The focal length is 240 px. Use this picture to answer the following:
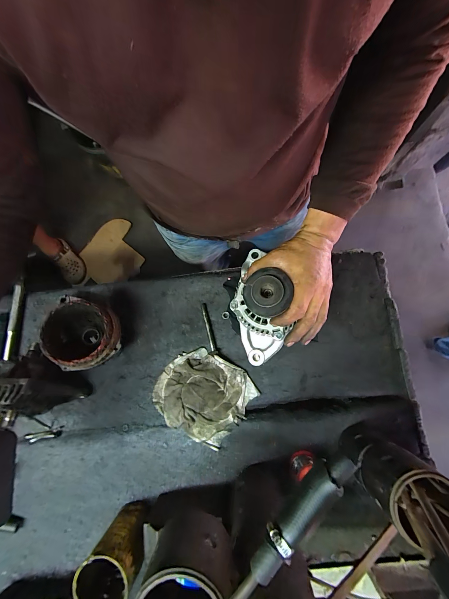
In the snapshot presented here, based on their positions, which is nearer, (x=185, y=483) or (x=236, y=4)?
(x=236, y=4)

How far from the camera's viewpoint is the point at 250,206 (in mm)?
314

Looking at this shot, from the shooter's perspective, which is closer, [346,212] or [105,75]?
[105,75]

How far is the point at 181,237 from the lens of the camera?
0.527 metres

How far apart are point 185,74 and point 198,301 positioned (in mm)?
362

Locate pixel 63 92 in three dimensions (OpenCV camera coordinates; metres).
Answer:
(-0.123, -0.158, 0.186)

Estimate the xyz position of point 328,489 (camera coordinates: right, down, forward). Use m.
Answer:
(0.093, 0.170, 0.219)

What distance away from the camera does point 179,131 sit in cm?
23.3

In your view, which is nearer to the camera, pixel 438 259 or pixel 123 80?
pixel 123 80

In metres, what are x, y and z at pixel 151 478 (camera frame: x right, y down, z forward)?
(-0.130, 0.318, 0.435)

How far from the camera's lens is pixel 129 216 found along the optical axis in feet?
4.424

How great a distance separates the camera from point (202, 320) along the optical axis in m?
0.496

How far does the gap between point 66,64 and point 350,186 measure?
0.316 m

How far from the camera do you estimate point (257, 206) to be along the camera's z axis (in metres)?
0.321

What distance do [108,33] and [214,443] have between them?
1.698ft

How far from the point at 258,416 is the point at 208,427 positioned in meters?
0.095

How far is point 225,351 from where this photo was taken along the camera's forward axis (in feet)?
1.580

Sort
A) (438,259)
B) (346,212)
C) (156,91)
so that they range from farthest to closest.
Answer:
(438,259) > (346,212) > (156,91)

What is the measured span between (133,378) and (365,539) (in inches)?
18.86

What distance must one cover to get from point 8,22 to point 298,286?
330 mm

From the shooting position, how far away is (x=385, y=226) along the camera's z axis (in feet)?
4.148

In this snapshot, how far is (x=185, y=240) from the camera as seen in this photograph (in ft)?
1.761

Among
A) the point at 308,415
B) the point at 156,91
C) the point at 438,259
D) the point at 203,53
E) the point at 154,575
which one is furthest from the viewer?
the point at 438,259
